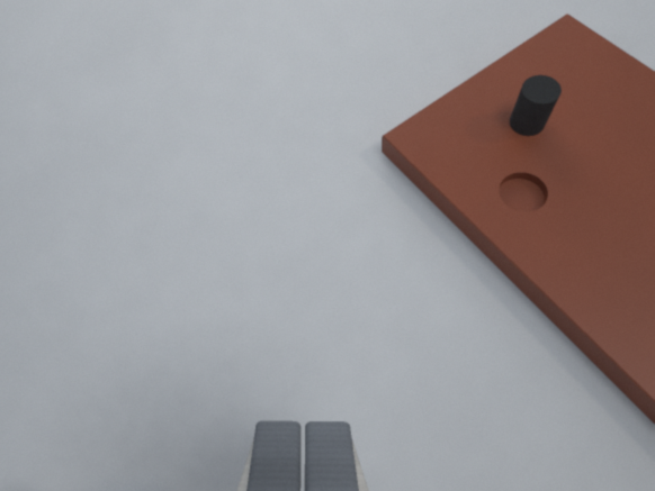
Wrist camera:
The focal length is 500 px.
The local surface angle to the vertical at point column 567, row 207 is 90°.
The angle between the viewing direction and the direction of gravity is 26°.
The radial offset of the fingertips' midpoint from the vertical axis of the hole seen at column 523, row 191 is 130 mm.
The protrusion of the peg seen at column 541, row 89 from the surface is 20 mm.
